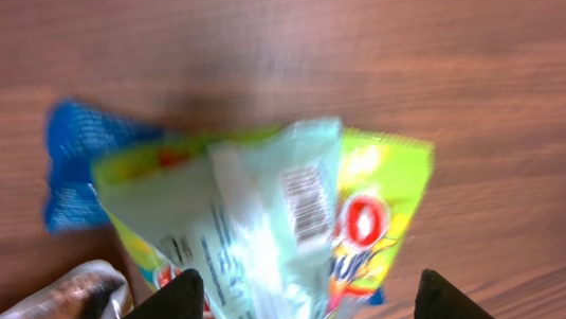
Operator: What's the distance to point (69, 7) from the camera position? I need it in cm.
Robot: 17.4cm
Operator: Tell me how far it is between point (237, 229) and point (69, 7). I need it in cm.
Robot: 14.4cm
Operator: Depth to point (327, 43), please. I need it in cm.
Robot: 19.4cm
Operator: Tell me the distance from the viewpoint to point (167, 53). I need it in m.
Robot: 0.183m
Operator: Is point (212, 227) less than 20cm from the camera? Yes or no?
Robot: yes
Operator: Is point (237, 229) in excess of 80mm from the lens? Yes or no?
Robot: yes
